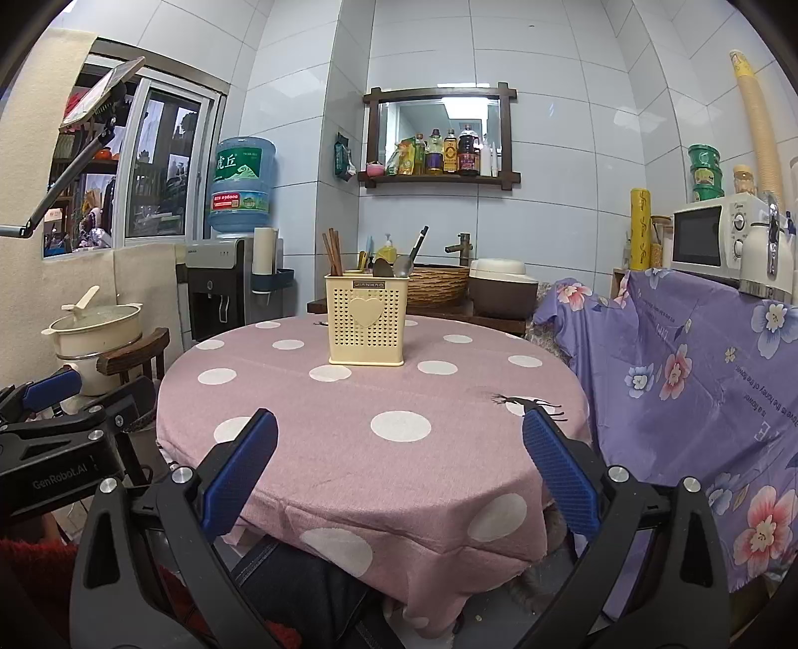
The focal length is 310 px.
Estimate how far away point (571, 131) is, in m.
1.09
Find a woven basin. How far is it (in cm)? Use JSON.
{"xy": [433, 285], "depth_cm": 103.7}
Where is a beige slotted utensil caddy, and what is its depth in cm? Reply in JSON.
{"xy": [367, 307], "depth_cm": 50.8}
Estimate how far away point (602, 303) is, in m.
0.84
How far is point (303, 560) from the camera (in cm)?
22.0
